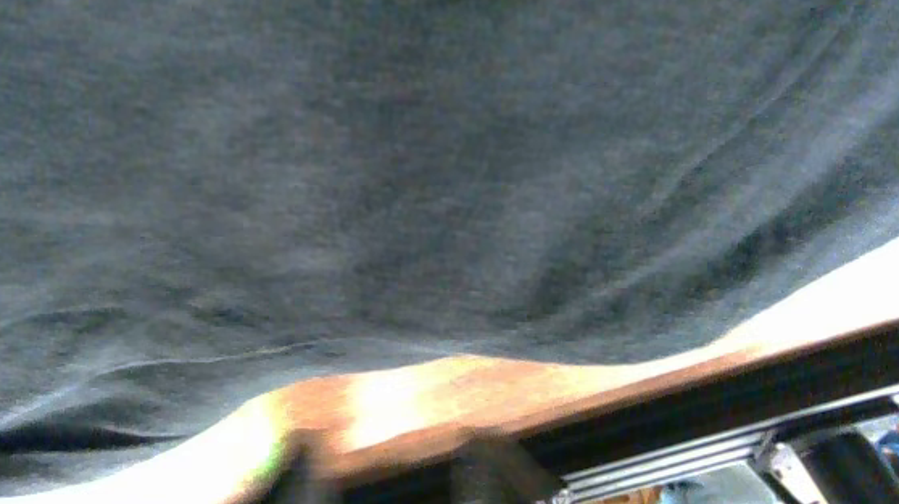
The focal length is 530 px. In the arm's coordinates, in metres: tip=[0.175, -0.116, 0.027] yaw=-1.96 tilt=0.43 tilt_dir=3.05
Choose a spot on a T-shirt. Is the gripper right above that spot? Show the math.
T-shirt: at (227, 198)
Where the gripper would land: (377, 314)
Offset right in the picture: about -0.024 m
Offset up in the picture: about 0.035 m
Picture right, in the arm's axes = (cos(yaw), sin(yaw)) = (cos(-1.96), sin(-1.96)) = (-0.379, -0.925)
Picture up, in the arm's axes = (-sin(yaw), cos(yaw)) = (0.925, -0.379)
Move = offset right * picture right + offset up * picture up = -0.024 * (-0.379, -0.925) + 0.035 * (0.925, -0.379) = (0.041, 0.009) m
Goal = tip + move = (0.175, -0.116) + (0.041, 0.009) = (0.216, -0.107) m
Distance to move = sqrt(0.041^2 + 0.009^2) = 0.042 m
Lined up (within 0.02 m)? 0.042 >= 0.02, so no
